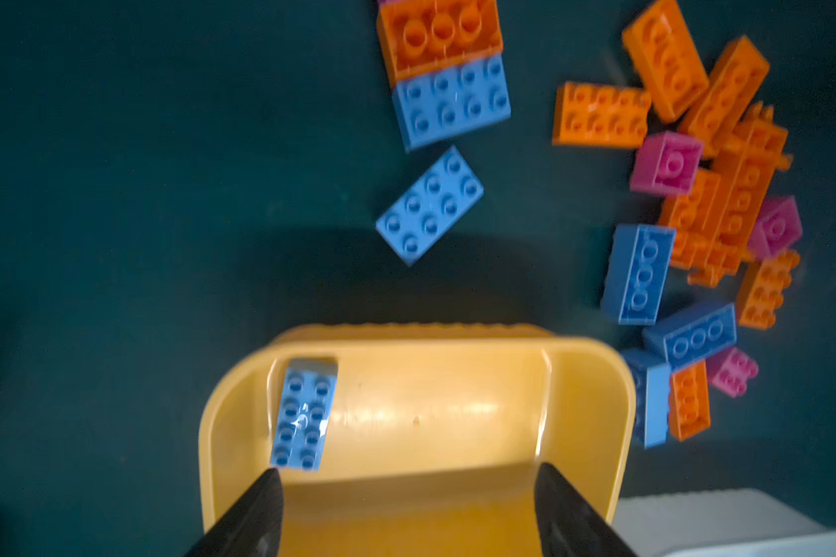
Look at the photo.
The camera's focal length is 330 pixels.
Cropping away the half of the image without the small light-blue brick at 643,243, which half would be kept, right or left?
right
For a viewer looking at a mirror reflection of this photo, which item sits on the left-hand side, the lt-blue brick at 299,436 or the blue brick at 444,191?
the blue brick
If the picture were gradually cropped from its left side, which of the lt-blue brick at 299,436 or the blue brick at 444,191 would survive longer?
the blue brick
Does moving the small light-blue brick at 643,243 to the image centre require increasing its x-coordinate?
no
